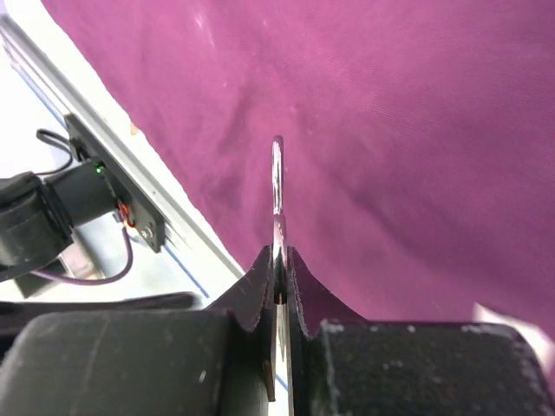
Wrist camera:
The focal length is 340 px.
> The point at (x=512, y=176) vs the point at (x=111, y=109): is the first one nearer the camera?
[A] No
[B] Yes
[B]
> Which one is less deep in the scene, the point at (x=153, y=304) or the point at (x=218, y=284)?
[A] the point at (x=153, y=304)
[B] the point at (x=218, y=284)
[A]
> distance camera the point at (x=301, y=241)
[A] 21 centimetres
[B] 42 centimetres
[A]
> Along the viewing direction, how far away is the point at (x=499, y=270)?
[A] 8 centimetres
[B] 13 centimetres
[B]
